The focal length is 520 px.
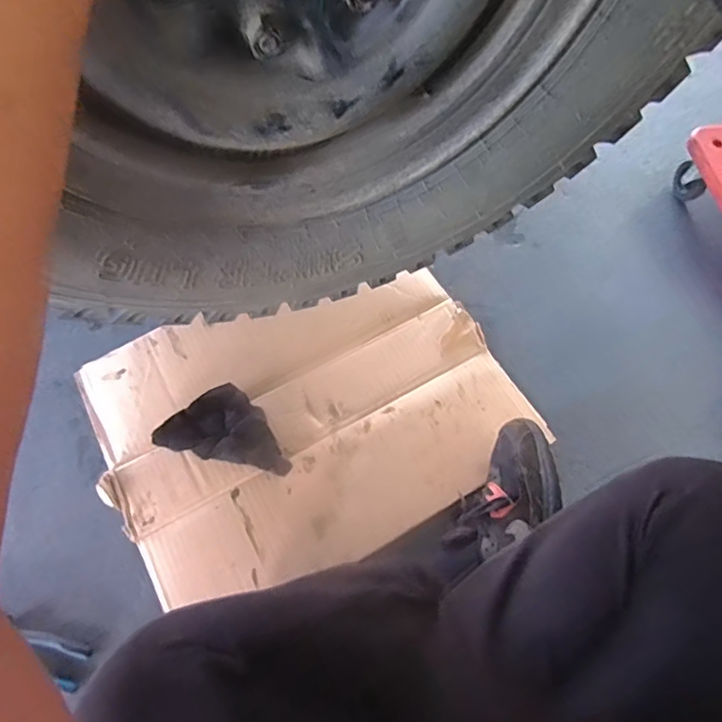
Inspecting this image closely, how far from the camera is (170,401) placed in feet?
2.47

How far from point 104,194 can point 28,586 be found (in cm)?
54.0

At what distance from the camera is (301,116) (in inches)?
15.51

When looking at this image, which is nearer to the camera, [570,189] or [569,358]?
[569,358]

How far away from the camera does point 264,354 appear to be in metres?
0.79

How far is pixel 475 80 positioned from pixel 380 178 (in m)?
0.10

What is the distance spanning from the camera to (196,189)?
1.339ft

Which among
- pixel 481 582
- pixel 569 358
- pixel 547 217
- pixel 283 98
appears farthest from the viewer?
pixel 547 217

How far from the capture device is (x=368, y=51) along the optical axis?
0.38 m

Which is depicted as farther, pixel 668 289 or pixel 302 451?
pixel 668 289

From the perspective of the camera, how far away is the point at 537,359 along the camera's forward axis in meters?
0.83

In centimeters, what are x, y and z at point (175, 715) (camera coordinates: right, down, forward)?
(-14.4, 27.5, 40.1)

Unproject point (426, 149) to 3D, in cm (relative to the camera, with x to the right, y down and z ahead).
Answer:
(5.5, -17.8, 44.3)

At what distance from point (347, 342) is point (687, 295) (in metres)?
0.56

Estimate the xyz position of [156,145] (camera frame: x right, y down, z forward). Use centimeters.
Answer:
(-15.2, -16.0, 38.5)

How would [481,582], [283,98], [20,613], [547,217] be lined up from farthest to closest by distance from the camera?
[547,217] > [20,613] > [481,582] > [283,98]

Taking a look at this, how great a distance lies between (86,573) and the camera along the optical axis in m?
0.66

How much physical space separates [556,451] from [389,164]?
0.51 meters

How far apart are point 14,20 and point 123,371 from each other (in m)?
0.70

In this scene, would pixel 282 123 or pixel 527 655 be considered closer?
pixel 282 123

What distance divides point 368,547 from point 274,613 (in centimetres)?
21.6

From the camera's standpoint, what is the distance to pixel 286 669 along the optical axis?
1.473 feet

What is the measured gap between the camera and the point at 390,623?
1.659ft
